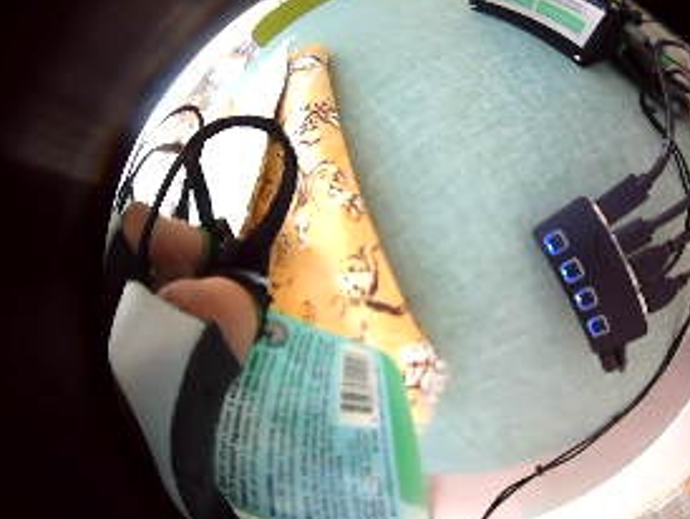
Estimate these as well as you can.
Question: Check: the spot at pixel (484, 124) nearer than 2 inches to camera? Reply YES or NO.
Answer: NO

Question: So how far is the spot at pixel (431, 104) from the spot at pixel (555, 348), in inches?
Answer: about 8.2 inches

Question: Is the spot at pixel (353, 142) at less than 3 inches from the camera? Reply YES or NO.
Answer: NO

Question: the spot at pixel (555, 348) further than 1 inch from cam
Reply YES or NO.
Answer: YES

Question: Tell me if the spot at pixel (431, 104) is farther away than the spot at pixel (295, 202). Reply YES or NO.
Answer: NO

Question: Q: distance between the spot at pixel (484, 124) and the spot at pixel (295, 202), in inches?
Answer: about 5.8 inches

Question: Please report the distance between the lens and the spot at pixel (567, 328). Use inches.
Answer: about 3.0 inches

